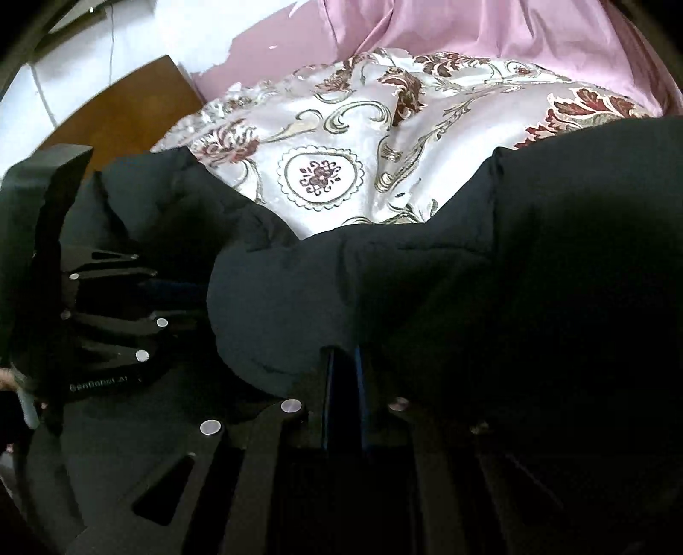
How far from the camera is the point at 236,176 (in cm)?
20.5

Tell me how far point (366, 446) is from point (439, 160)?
0.164 metres

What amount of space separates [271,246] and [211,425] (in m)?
0.094

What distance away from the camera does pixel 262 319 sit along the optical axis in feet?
0.387

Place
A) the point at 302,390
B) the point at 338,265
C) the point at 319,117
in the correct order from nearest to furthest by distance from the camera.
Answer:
the point at 302,390 → the point at 338,265 → the point at 319,117

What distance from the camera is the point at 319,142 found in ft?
0.679

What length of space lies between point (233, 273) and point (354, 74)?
1.463 ft

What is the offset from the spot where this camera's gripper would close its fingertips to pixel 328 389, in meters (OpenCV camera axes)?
(-0.006, -0.003, -0.047)

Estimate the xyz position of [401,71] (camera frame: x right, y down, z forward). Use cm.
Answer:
(7.2, -26.5, 23.5)

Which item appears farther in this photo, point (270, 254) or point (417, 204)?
point (417, 204)

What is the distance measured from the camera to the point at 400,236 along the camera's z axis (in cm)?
10.2

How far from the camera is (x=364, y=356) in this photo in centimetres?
9.7

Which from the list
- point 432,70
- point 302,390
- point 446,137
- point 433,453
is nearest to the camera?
point 433,453

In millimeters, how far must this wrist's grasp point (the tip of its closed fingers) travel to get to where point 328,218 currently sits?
108

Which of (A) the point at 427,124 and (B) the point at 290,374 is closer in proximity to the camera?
(B) the point at 290,374

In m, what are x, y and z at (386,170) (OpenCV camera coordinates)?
(0.034, -0.092, 0.189)

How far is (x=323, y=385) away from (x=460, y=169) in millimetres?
139

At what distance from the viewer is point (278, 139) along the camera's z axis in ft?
0.705

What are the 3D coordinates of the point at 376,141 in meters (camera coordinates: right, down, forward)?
(0.027, -0.120, 0.191)

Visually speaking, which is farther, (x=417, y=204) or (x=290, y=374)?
(x=417, y=204)

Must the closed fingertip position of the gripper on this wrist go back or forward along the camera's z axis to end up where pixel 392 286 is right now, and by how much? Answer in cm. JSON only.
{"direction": "back", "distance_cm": 3.2}

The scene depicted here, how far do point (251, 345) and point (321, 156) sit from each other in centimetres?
16.3

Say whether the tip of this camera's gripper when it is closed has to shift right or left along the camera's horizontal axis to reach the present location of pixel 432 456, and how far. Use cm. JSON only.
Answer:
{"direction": "right", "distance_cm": 2.1}

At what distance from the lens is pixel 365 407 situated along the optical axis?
72 millimetres

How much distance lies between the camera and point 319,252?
4.58 inches

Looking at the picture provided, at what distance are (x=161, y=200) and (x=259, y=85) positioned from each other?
0.743 metres

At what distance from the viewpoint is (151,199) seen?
159 mm
